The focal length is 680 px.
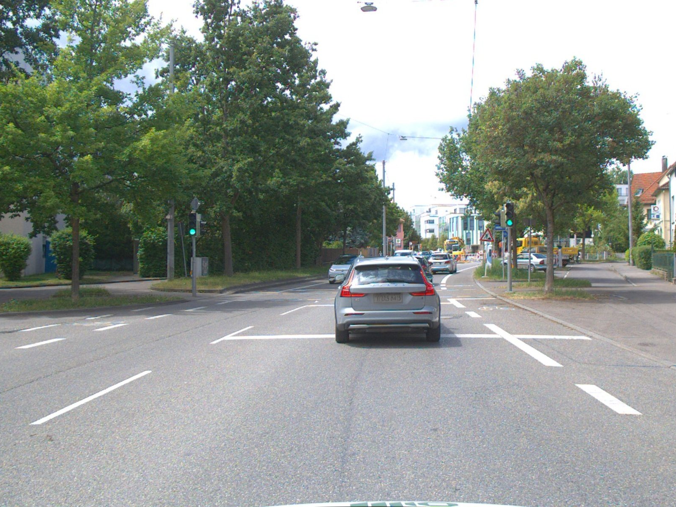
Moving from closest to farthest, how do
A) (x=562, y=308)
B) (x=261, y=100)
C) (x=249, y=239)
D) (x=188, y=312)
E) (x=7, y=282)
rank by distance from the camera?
(x=562, y=308)
(x=188, y=312)
(x=261, y=100)
(x=7, y=282)
(x=249, y=239)

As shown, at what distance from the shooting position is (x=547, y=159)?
65.8 feet

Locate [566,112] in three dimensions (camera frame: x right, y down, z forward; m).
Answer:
(7.08, -4.15, 20.79)

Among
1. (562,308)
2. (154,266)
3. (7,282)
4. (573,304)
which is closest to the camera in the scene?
(562,308)

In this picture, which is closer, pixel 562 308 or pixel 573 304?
pixel 562 308

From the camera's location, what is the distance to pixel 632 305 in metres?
18.6

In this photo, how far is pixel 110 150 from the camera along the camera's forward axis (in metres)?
22.1

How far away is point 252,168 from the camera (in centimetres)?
3178

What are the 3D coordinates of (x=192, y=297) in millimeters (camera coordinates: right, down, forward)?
(-5890, 1693, 28075)

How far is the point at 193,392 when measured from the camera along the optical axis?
786 centimetres

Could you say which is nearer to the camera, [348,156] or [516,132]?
[516,132]

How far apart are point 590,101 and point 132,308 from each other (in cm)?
1573

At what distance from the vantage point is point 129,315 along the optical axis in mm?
19992

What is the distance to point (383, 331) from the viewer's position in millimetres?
11376

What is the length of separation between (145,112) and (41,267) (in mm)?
22872

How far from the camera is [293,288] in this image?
33.5 metres

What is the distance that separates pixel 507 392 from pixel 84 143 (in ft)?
53.7

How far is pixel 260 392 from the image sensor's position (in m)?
7.82

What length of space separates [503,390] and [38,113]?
1893 centimetres

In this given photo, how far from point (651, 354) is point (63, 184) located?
17.7 meters

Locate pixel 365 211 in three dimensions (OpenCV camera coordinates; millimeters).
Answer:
(2268, -3378, 56769)

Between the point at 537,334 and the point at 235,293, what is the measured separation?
19618 millimetres

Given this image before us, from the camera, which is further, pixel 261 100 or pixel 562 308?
pixel 261 100
